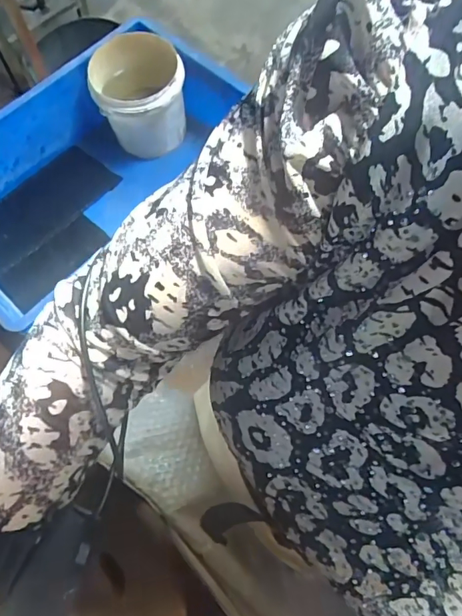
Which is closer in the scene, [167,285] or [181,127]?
[167,285]

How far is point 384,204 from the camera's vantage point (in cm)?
19.2

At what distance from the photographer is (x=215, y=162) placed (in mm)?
220

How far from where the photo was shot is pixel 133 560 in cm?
51.5

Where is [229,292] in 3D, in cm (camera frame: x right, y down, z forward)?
(0.0, -0.8, 23.2)

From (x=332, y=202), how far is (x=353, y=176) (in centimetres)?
1.9

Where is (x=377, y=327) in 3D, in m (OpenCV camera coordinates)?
(0.066, 0.009, 0.213)

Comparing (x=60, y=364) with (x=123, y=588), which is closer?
(x=60, y=364)

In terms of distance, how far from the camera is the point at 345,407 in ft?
0.78

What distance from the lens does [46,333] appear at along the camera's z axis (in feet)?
0.88

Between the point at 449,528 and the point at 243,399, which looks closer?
the point at 449,528

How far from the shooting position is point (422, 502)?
232 mm

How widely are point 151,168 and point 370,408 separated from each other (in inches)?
31.49

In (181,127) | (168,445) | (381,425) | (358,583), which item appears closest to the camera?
(381,425)

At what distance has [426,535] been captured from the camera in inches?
9.29

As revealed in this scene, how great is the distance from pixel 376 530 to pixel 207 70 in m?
0.77

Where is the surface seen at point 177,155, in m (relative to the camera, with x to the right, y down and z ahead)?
(-0.104, -0.299, 0.922)

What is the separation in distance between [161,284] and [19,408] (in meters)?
0.11

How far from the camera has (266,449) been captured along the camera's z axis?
26.7 centimetres

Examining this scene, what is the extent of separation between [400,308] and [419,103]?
0.269 ft

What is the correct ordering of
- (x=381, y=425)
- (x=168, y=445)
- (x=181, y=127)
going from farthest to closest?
(x=181, y=127)
(x=168, y=445)
(x=381, y=425)

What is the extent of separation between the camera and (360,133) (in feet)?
0.58

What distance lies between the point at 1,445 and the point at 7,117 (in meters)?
0.69
